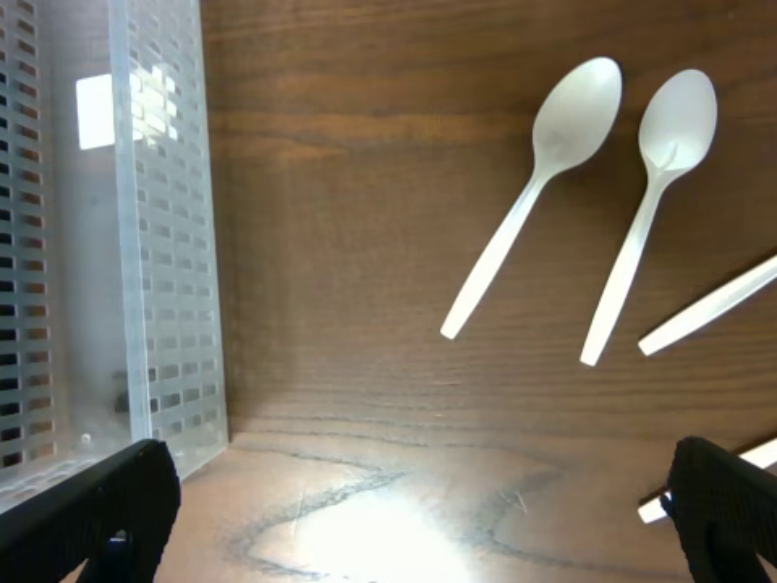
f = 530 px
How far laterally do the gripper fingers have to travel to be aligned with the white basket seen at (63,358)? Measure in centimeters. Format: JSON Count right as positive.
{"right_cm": -20.9}
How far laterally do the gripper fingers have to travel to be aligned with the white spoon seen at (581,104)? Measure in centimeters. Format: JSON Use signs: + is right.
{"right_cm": 8.7}
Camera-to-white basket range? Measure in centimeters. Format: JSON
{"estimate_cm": 31.1}
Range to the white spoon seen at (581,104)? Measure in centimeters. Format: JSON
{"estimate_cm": 27.5}
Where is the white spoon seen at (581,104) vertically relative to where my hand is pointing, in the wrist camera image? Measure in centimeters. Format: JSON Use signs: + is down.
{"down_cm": -4.5}
